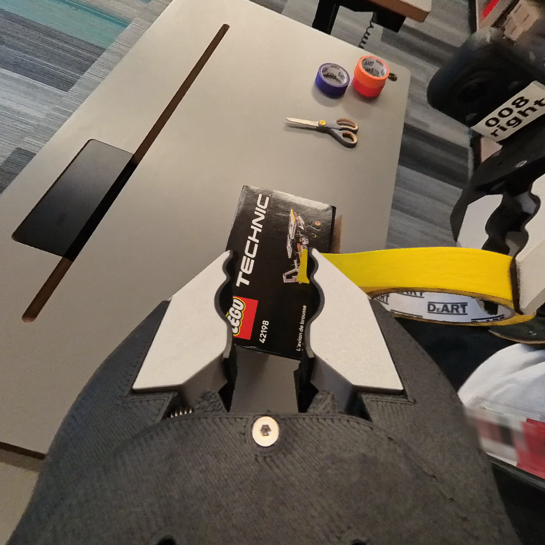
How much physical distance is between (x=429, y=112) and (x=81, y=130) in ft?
8.179

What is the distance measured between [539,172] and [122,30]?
8.279 feet

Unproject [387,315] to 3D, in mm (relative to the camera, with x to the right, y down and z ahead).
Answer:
(43, 16, 86)

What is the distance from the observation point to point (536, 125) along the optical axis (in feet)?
0.574

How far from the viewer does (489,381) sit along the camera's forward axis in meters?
0.313

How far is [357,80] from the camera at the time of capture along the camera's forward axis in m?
0.662

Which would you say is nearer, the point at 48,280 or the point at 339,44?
the point at 48,280

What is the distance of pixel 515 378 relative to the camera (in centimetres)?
28.7

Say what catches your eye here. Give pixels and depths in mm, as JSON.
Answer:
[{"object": "grey desk", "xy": [206, 147], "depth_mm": 533}, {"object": "dark inset panel", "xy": [73, 197], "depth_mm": 443}, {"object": "purple tape roll", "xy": [331, 79], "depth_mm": 682}, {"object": "black printed cardboard box", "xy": [280, 265], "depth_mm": 188}]

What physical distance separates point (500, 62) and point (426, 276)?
0.152 meters

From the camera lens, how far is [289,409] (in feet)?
1.313

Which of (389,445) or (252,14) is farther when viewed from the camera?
(252,14)

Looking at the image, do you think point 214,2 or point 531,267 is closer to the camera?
point 531,267

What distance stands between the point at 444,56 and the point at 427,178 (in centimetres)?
160.4

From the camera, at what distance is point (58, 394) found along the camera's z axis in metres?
0.350

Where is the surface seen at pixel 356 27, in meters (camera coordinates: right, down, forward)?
(0.777, -2.257, 2.103)

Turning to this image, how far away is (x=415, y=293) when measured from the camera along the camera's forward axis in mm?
206

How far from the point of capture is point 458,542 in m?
0.037
